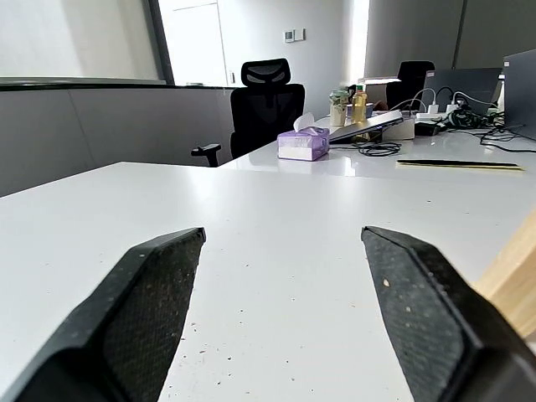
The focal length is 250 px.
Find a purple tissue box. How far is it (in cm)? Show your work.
Pixel: (307, 144)
Endpoints: (278, 144), (328, 144)
Size in the image = 328 - 278 = 50 px
Real size ≈ 12.8 cm
Depth = focal length × real size / size in the image = 250 × 12.8 / 50 = 64.0 cm
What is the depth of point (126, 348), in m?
0.055
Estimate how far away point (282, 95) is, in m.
1.565
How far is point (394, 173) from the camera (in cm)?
48.4
